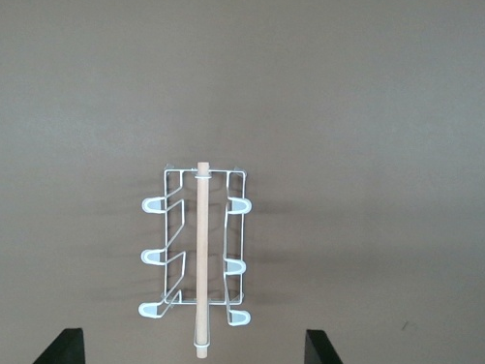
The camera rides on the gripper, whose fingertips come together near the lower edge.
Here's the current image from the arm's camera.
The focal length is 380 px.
Prompt: how far do the fingers have to go forward to get to the wooden rod
No need to be exact.
Response: 294 millimetres.

Prompt: Are you pointing at the wooden rod closely enough that the miss is under 50 millimetres?
Response: No.

